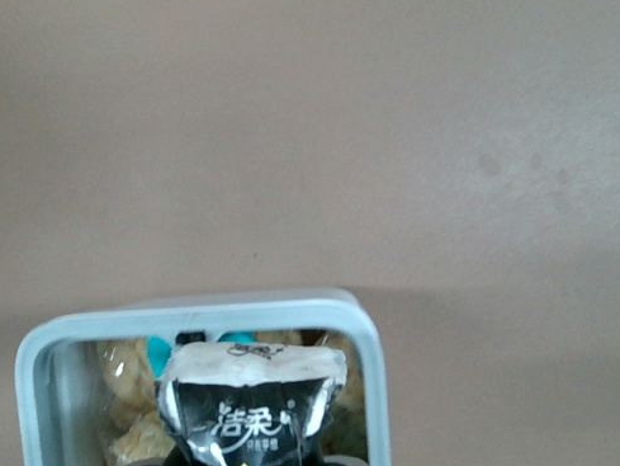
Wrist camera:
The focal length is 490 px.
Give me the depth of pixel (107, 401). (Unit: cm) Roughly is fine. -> 22 cm
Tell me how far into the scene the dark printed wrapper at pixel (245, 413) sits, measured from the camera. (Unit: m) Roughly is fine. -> 0.12 m
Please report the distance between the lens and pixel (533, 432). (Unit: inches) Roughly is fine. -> 12 in
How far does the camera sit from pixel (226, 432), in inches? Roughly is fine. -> 5 in
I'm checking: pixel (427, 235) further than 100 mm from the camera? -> Yep
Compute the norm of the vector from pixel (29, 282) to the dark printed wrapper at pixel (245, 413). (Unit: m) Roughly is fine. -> 0.26 m
